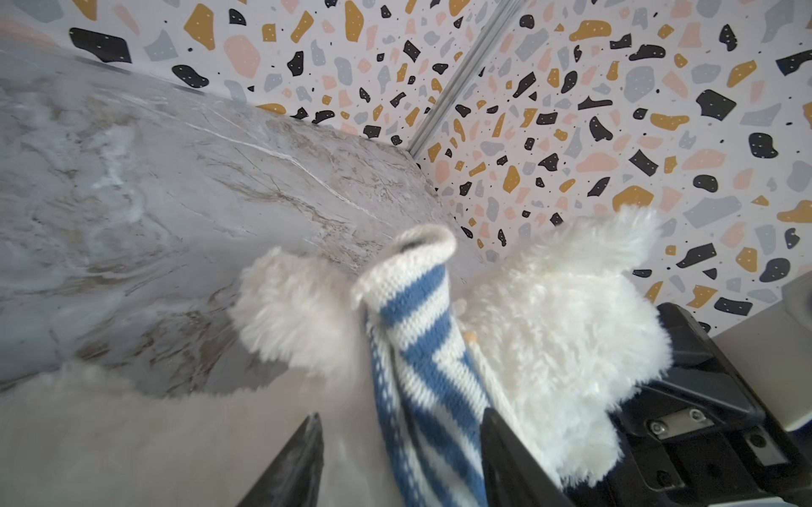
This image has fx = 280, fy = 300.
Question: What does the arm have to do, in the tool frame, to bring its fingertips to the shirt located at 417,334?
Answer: 0.7 cm right, 2.4 cm up and 1.7 cm forward.

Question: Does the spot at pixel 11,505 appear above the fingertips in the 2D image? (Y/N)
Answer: N.

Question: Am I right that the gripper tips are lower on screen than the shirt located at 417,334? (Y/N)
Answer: Y.

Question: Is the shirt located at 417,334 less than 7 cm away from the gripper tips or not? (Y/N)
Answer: Y.

